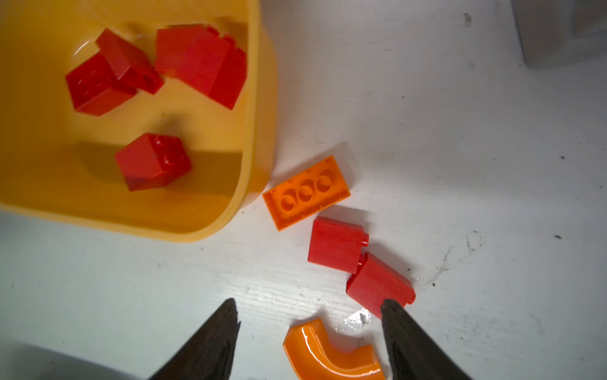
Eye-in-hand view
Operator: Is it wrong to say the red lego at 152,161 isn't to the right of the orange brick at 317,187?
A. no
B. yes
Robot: A
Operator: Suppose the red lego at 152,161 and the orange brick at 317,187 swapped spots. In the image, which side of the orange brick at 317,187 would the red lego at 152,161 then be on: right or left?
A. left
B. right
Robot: B
